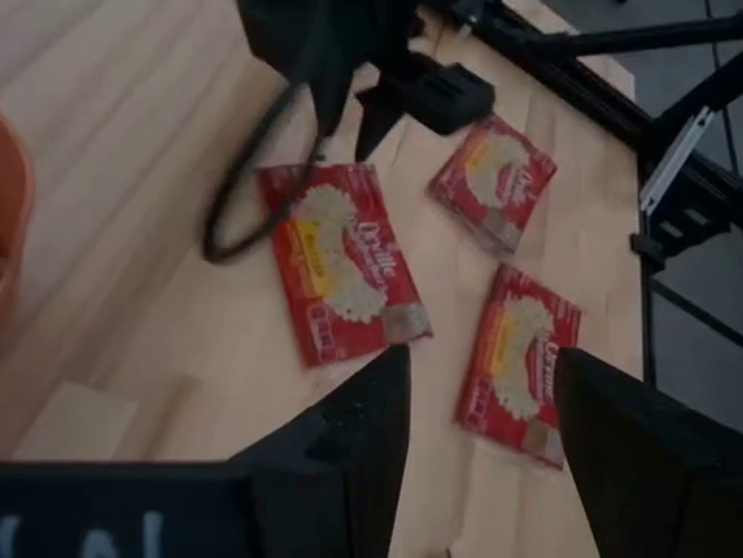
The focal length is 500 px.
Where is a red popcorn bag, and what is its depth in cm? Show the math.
Position in the image: (489, 183)
Endpoints: (455, 153), (531, 212)
Apparent span = √((531 - 455)² + (212 - 153)²) = 96 px
Real span ≈ 9.8 cm
Depth = focal length × real span / apparent span = 500 × 9.8 / 96 = 51.0 cm
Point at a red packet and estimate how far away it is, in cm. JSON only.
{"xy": [355, 304], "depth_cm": 38.2}
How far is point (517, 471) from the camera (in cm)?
40.6
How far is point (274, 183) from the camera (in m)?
0.391
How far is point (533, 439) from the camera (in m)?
0.412
